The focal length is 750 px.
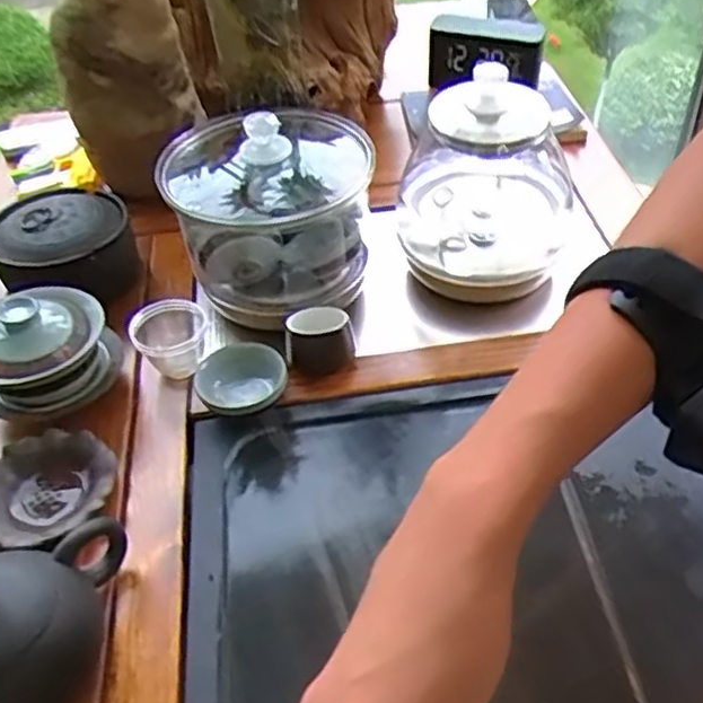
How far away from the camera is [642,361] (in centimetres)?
29.7

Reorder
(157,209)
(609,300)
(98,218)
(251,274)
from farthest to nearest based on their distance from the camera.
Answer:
(157,209), (98,218), (251,274), (609,300)

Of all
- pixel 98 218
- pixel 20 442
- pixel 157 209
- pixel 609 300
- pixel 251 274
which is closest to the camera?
pixel 609 300

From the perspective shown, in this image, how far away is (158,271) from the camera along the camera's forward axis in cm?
70.6

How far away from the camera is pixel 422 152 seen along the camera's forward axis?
640 mm

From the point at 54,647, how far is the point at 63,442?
0.557ft

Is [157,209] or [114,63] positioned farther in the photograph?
[157,209]

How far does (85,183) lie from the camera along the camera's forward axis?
2.575 feet

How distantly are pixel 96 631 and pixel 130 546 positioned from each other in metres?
0.073

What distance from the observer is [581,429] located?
0.958 feet

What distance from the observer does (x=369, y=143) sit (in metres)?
0.594

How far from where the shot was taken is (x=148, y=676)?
0.416 m

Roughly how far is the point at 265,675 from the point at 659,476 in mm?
285

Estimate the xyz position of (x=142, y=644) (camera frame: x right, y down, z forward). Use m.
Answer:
(-0.120, 0.169, 0.430)

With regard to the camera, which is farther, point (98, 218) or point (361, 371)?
point (98, 218)

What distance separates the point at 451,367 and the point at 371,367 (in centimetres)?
6.2

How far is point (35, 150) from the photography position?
863mm

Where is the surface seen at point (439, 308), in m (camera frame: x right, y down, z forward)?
(0.075, -0.036, 0.637)

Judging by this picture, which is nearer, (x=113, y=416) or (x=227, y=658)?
(x=227, y=658)

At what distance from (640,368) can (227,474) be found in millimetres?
309

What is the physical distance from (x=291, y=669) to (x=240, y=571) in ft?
0.231

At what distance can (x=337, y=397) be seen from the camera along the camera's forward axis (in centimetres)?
56.6

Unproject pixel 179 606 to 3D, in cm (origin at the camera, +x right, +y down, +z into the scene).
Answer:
(-10.1, 15.2, 44.4)
